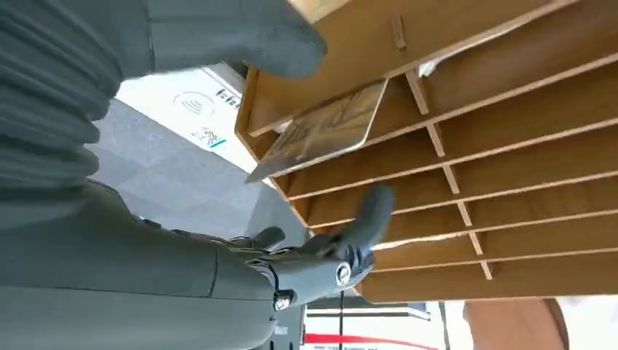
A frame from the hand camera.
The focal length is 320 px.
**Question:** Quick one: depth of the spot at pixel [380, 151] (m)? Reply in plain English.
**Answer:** About 0.186 m from the camera.

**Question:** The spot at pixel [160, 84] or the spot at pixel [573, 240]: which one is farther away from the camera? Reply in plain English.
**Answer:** The spot at pixel [160, 84], I'd say.

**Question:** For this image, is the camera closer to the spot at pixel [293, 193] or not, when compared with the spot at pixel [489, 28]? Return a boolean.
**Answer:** false

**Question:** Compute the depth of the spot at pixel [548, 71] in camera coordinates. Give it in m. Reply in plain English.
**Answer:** Roughly 0.124 m.

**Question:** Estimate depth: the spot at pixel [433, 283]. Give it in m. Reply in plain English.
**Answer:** Close to 0.231 m.

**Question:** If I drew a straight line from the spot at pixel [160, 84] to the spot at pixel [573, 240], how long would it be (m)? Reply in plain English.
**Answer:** That's roughly 0.267 m.

